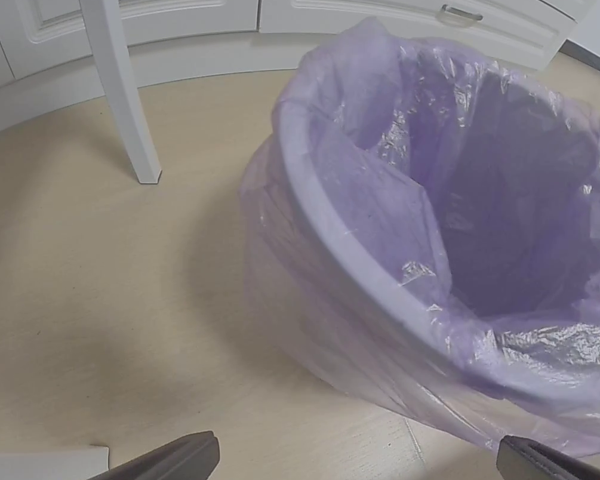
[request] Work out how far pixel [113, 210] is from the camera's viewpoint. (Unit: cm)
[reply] 37.4 cm
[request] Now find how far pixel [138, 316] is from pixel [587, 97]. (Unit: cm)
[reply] 167.2 cm
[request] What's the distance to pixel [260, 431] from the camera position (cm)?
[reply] 25.6 cm
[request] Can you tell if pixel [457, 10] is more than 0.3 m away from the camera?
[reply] yes
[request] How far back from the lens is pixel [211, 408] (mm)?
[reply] 265 mm
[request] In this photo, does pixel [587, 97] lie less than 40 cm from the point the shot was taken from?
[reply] no
